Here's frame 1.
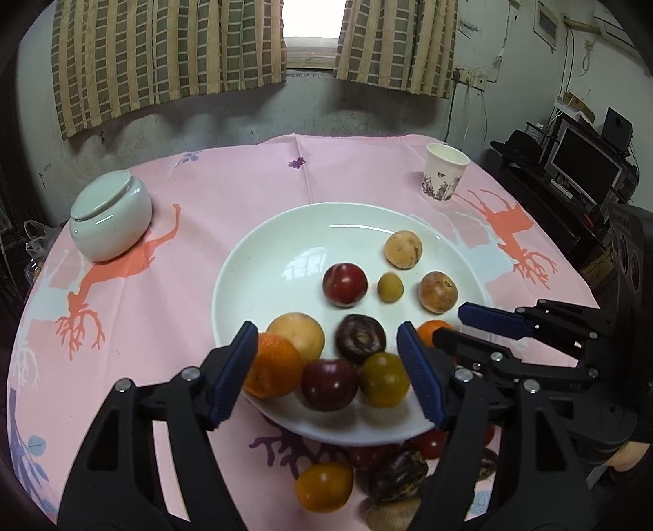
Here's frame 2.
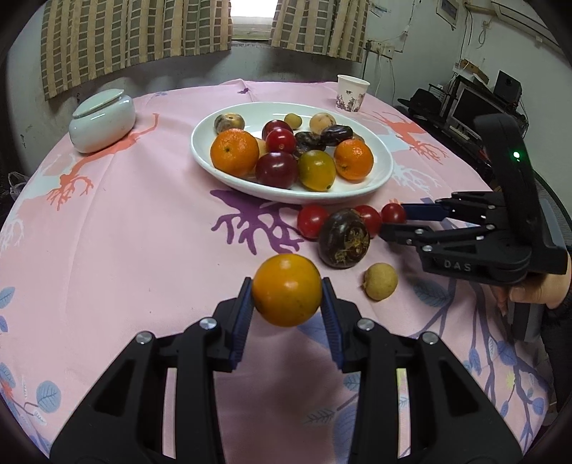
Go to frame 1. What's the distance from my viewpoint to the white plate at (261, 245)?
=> About 10.1 in.
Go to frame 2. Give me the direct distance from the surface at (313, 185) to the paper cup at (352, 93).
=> About 12.6 in.
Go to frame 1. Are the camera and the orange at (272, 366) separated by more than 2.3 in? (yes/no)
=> Yes.
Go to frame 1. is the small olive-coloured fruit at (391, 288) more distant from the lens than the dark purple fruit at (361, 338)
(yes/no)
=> Yes.
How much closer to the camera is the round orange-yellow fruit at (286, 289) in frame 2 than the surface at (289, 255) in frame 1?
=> 6.7 in.
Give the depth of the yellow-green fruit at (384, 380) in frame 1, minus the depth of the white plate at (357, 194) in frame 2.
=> -1.2 in.
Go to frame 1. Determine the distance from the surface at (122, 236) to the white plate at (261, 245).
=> About 7.6 in.
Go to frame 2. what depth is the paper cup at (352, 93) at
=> About 15.1 in.
